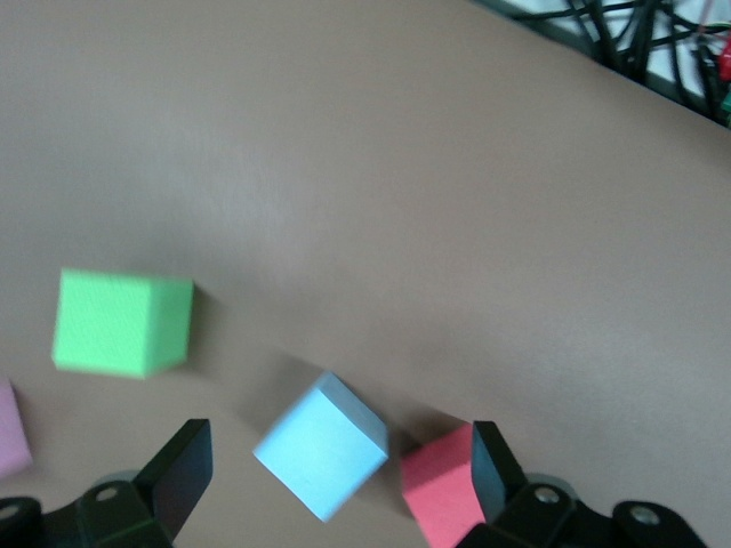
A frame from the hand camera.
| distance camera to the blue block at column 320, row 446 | 278 mm |
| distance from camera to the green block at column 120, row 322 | 281 mm |
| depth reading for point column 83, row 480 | 344 mm |
